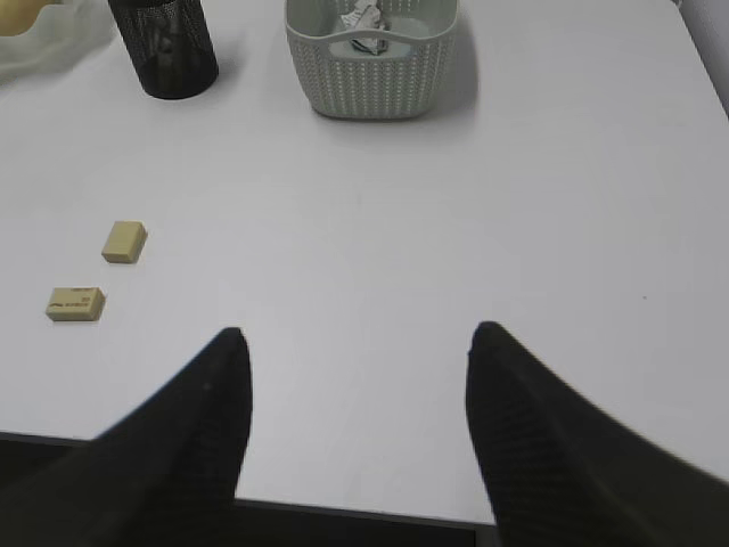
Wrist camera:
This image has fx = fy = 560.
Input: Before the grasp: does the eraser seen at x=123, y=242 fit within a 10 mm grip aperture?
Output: no
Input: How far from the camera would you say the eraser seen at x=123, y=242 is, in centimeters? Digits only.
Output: 42.1
